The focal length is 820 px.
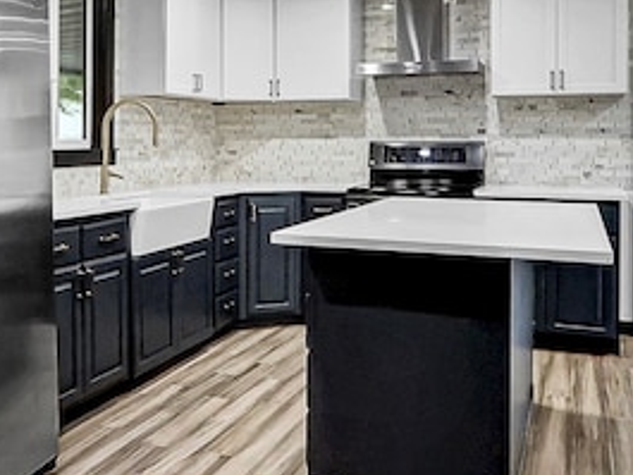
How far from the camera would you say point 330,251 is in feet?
8.81

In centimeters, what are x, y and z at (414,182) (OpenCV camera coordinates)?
(62, -37, 548)

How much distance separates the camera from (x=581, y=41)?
508 cm

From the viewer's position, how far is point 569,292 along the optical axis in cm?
488

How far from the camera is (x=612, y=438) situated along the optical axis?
3570 mm

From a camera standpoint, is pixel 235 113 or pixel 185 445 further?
pixel 235 113

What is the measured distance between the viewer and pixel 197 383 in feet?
13.3

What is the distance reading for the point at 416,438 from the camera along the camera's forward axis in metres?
2.65

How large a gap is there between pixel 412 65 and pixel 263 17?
1.08 m

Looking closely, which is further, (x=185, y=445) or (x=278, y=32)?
(x=278, y=32)

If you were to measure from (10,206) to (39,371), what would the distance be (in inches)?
23.6

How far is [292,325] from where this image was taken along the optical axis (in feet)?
17.5

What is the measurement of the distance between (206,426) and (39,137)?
143cm

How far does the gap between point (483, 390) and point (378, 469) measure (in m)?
0.43

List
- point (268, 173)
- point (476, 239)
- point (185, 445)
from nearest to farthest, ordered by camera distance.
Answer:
1. point (476, 239)
2. point (185, 445)
3. point (268, 173)

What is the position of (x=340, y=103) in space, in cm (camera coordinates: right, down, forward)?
(16, -97, 590)

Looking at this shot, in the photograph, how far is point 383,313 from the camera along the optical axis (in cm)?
263

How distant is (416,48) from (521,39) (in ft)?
2.13

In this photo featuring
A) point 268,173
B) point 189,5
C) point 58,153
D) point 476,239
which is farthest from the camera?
point 268,173

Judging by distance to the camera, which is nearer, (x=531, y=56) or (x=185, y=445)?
(x=185, y=445)

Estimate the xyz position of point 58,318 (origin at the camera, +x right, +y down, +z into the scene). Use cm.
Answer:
(-103, 32, 323)

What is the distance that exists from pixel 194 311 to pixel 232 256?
0.65m

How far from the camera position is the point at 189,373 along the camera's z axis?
422 centimetres
